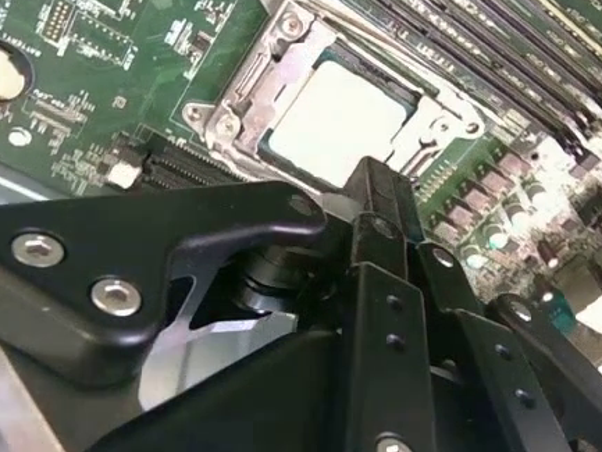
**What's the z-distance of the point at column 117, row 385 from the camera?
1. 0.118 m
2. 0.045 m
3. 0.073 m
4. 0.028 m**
3

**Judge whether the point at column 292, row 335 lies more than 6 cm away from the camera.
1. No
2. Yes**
2

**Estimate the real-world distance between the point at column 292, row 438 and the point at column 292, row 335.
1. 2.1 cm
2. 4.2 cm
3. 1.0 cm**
1

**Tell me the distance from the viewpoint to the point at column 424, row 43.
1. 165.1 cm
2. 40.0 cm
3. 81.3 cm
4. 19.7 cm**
4

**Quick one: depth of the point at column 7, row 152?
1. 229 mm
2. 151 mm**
1

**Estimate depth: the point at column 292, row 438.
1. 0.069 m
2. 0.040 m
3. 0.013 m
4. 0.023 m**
1

